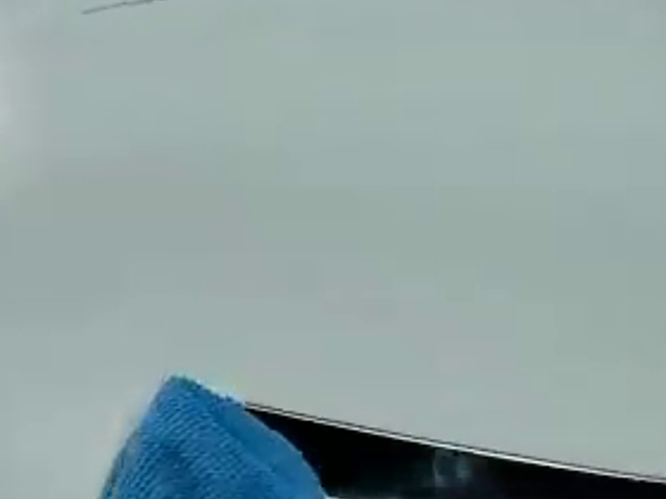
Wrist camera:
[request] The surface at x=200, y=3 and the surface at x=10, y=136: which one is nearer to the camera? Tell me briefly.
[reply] The surface at x=10, y=136, it seems.
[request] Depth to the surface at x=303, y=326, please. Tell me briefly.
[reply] Looks like 166 millimetres.
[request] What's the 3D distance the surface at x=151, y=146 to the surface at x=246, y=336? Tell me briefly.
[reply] About 121 millimetres.
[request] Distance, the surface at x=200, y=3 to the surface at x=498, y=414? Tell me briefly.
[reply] Around 338 millimetres.
